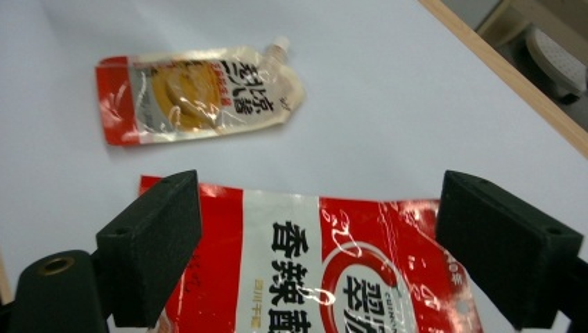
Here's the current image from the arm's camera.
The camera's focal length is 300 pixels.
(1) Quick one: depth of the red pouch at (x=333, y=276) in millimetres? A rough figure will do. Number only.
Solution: 201
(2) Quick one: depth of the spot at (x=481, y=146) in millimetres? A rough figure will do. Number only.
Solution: 304
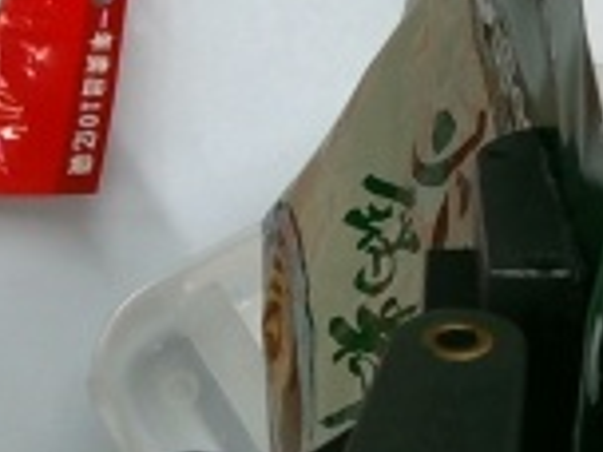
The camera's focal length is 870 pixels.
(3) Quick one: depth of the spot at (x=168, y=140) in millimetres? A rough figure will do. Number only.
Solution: 329
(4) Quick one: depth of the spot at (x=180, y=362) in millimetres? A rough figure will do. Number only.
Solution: 304
